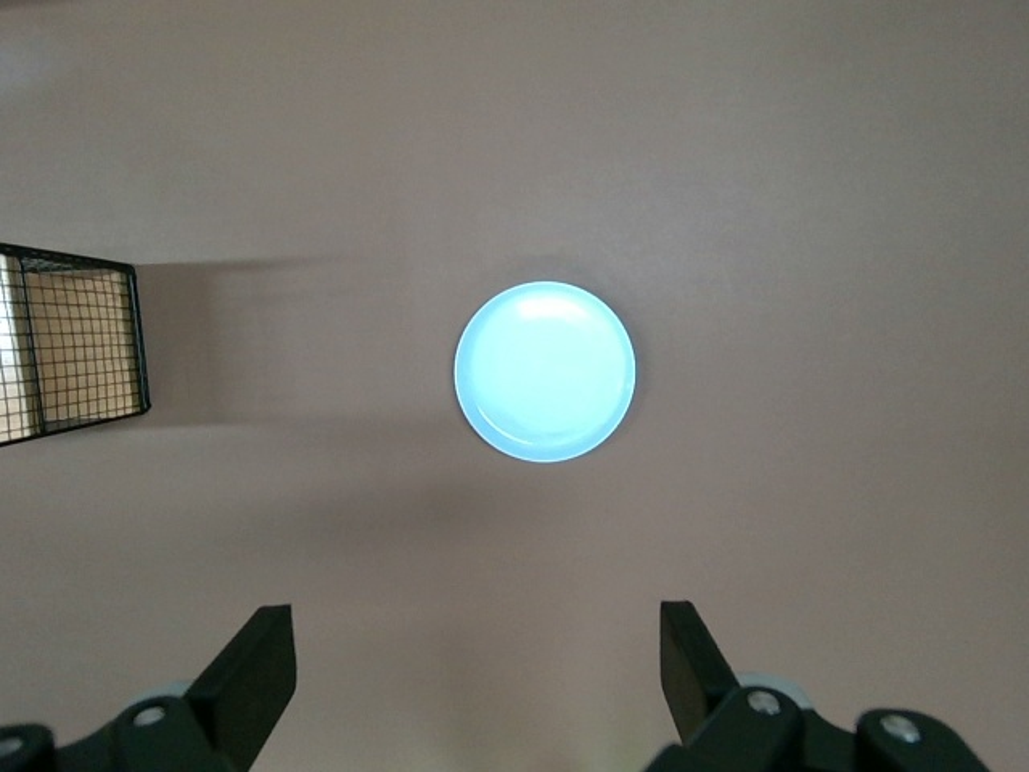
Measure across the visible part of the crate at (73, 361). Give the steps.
Physical span: about 15.7 cm
Edges: (74, 256), (74, 428)
Span in pixels = 428 - 256 = 172 px
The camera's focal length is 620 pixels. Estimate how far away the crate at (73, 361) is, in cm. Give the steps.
Depth = focal length * physical span / span in pixels = 620 * 15.7 / 172 = 56.6 cm
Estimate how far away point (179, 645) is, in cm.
69.6
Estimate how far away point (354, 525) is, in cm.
67.5
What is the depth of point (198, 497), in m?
0.676
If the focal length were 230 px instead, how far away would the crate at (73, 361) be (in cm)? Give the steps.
Depth = focal length * physical span / span in pixels = 230 * 15.7 / 172 = 21.0 cm
